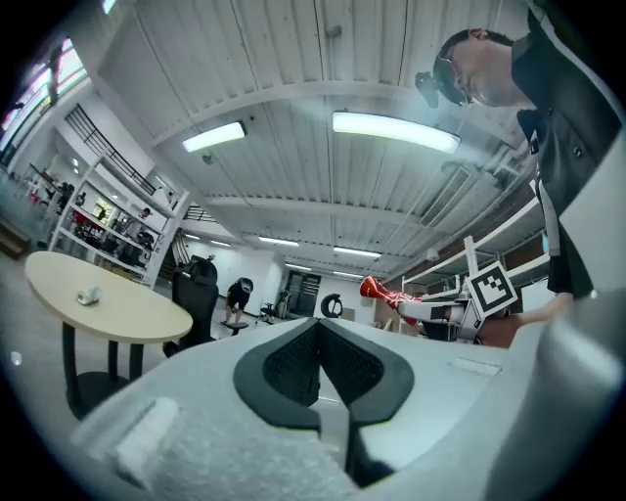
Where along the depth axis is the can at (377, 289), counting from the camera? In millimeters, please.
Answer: The distance between the lens and the can at (377, 289) is 291 millimeters.
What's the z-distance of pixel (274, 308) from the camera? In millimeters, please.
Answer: Looking through the camera, pixel (274, 308) is about 4218 millimeters away.
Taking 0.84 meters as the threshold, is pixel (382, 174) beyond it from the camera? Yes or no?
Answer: Yes
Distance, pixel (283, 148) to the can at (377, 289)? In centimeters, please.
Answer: The distance of pixel (283, 148) from the can at (377, 289) is about 212.7 centimeters.
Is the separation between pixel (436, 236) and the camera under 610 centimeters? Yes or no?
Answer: Yes
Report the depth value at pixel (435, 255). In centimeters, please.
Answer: From the viewpoint of this photo, pixel (435, 255) is 195.4 centimeters away.
